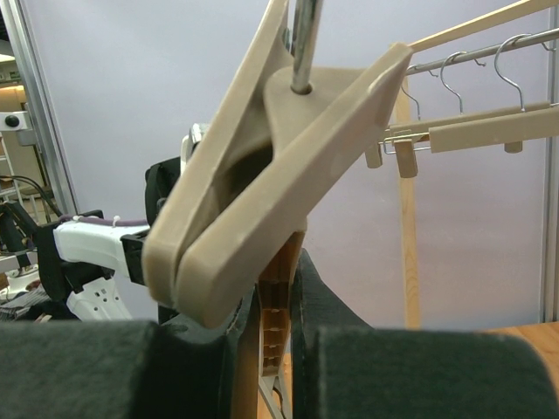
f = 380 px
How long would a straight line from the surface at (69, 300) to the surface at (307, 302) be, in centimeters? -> They're about 58.6 centimeters apart.
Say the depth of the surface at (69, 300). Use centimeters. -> About 56.8 centimeters from the camera.
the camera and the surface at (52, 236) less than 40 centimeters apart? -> No.
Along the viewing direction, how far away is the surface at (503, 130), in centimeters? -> 38.3 centimeters, roughly.
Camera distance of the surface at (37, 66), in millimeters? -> Around 756 millimeters.
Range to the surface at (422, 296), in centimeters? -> Approximately 83.3 centimeters.
